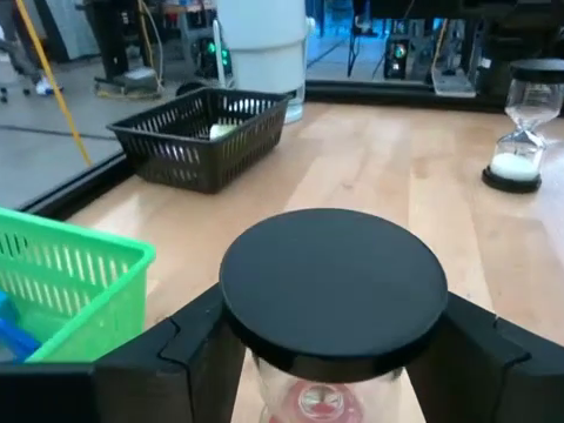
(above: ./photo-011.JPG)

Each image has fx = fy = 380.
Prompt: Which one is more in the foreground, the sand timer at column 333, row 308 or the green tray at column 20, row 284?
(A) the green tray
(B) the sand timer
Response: B

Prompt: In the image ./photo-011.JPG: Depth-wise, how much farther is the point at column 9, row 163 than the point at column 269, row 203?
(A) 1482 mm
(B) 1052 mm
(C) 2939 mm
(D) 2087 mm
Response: D

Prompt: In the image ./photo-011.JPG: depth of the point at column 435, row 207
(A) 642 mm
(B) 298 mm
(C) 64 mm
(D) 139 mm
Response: B

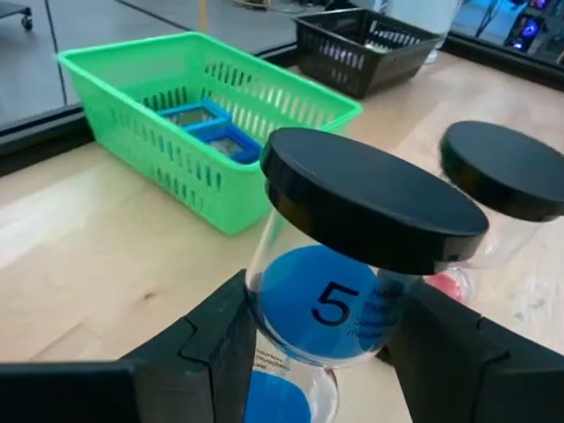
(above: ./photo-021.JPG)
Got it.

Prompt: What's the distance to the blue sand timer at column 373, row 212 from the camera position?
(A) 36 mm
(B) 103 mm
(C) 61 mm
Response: C

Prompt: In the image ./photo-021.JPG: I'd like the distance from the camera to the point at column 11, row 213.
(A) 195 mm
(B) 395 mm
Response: A

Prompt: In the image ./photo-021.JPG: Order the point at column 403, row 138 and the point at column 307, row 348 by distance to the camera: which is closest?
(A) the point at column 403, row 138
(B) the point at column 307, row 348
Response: B

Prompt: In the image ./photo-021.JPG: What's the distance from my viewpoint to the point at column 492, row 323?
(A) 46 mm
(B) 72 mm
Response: B

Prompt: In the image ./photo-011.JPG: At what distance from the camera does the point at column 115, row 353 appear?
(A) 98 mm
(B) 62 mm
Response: B

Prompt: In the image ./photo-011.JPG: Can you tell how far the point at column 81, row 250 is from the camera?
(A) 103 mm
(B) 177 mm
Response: B

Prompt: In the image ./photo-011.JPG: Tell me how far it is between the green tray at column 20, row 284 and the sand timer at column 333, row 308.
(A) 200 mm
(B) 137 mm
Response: A

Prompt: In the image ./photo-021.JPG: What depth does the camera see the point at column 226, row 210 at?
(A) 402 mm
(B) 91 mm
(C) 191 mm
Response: C

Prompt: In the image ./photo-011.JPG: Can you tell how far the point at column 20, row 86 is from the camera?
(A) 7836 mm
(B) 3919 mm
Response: B

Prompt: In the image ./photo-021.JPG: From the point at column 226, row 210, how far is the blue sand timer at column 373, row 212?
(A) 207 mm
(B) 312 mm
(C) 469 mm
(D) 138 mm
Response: D

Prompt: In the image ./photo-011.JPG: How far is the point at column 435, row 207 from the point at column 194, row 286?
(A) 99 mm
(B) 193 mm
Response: B

